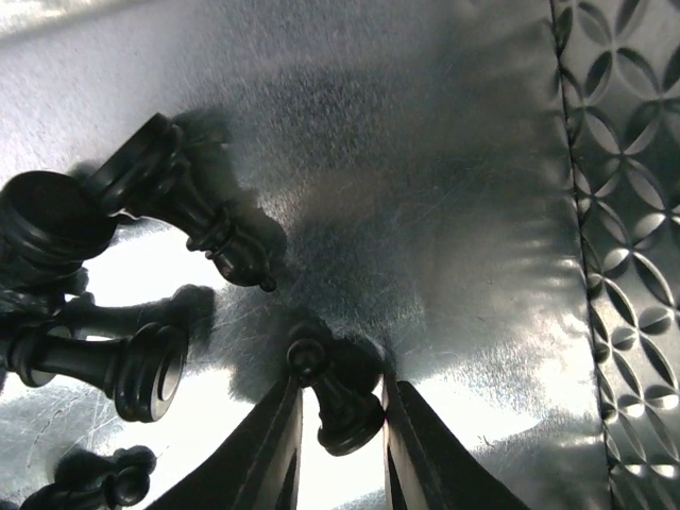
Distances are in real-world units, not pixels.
- point (469,46) / point (164,421) distance: 4.1 in
- Distance (point (361,154), point (244,62)): 1.1 in
- depth to point (515,29): 3.1 in
